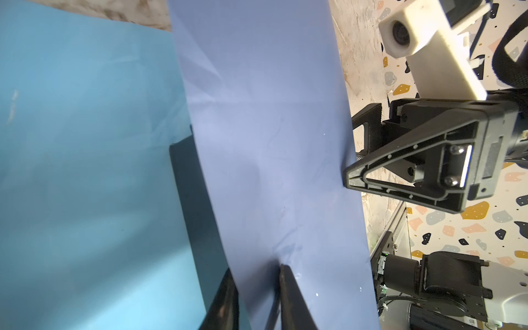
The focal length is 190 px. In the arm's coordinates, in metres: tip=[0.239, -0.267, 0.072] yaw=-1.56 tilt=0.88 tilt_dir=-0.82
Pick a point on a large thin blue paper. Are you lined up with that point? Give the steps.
Large thin blue paper: at (259, 56)
Spot straight below the gripper: (258, 281)
Offset right in the image ≈ -0.013 m
Offset up in the image ≈ 0.098 m
Image right, in the arm's axes = (cos(yaw), sin(yaw)) = (cos(-1.56), sin(-1.56)) = (0.011, -1.000)
Image up, in the arm's axes = (-sin(yaw), cos(yaw)) = (1.000, 0.011)
Move = offset right * image right + offset up * image up = -0.013 * (0.011, -1.000) + 0.098 * (1.000, 0.011) = (0.098, 0.014) m
Target = tip + move = (0.239, -0.267) + (0.098, 0.014) = (0.337, -0.253) m
Distance to move = sqrt(0.098^2 + 0.014^2) = 0.099 m
Lined up (within 0.02 m)? 0.099 >= 0.02, so no
